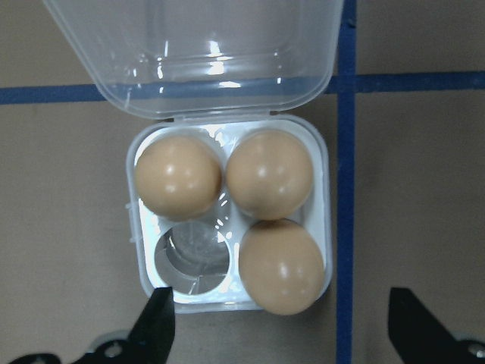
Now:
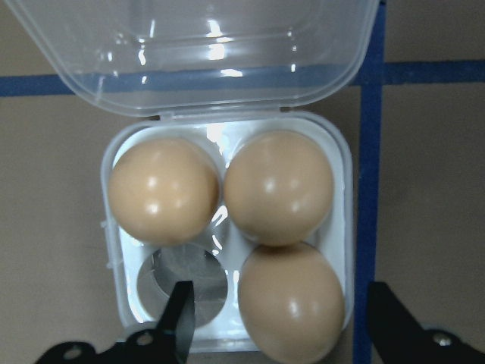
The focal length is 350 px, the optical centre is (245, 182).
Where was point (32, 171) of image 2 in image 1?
[64, 166]
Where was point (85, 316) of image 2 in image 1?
[107, 290]
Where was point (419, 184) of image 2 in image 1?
[387, 175]
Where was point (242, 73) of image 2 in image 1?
[238, 85]
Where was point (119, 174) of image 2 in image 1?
[143, 163]
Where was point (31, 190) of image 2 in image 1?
[62, 183]
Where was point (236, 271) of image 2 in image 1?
[236, 244]
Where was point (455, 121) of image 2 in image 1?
[415, 122]
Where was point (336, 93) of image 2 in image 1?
[317, 100]
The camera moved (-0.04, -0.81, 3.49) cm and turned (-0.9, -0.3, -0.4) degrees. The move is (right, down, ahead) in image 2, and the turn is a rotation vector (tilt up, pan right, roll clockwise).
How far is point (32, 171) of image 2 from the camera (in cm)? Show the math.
Match in image 1: (64, 166)
Lens distortion: small
Corrected for the turn = (64, 166) rotated by (0.9, 0.3, 0.4) degrees = (66, 159)
Shift in x = 66 - 32 = 34 px
Pixels from centre = 66 - 245 = -179 px
Depth = (focal length × move right - pixels from centre × move ahead) / shift = (350 × (-0.04) - (-179) × 3.49) / 34 = (-14 - (-624.71)) / 34 = 610.71 / 34 = 18.0 cm
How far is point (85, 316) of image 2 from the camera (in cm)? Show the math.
Match in image 1: (107, 290)
Lens distortion: small
Corrected for the turn = (107, 290) rotated by (0.9, 0.3, 0.4) degrees = (109, 283)
Shift in y = 283 - 316 = -33 px
Pixels from centre = 283 - 182 = 101 px
Depth = (focal length × move down - pixels from centre × move ahead) / shift = (350 × (-0.81) - 101 × 3.49) / (-33) = (-283.5 - 352.49) / (-33) = -635.99 / (-33) = 19.3 cm
